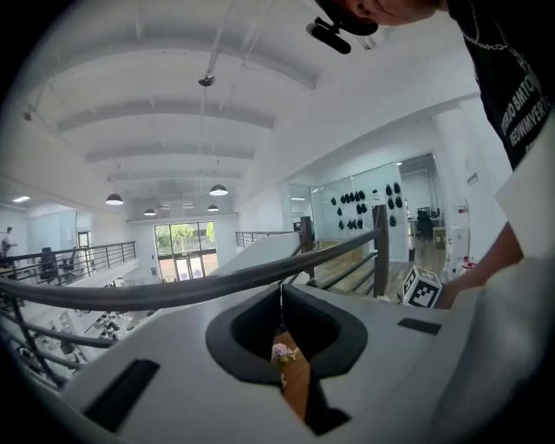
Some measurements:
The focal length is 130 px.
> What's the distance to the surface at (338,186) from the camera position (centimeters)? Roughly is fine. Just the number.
365
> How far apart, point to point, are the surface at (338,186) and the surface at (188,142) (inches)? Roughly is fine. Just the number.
179
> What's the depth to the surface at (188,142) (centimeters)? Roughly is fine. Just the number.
295
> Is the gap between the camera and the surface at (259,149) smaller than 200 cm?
no
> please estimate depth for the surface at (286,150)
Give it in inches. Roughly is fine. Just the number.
104
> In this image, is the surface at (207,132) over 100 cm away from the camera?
yes
